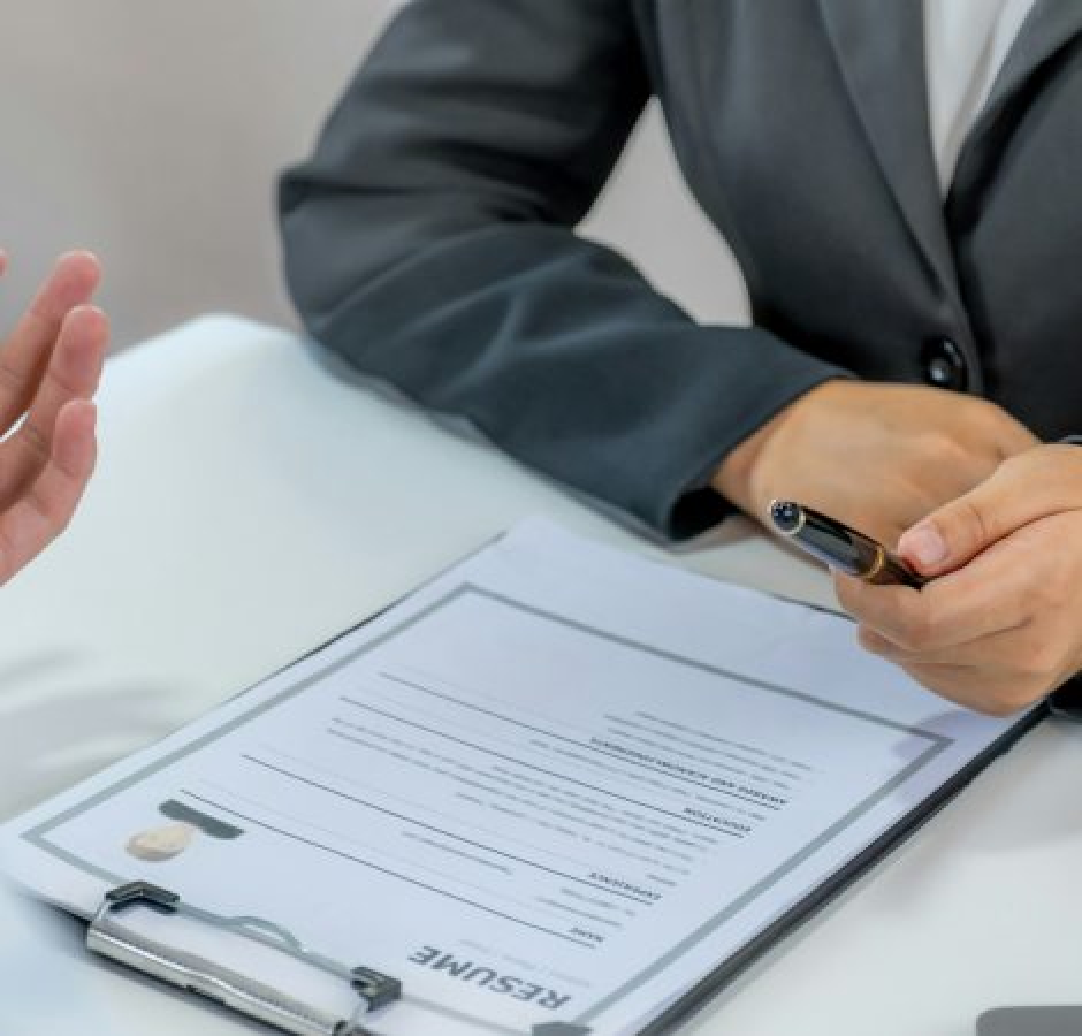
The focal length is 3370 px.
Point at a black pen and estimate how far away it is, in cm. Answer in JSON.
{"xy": [841, 546], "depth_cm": 124.5}
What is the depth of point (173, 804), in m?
1.280
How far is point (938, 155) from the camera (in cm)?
156.0
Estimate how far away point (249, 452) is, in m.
1.609
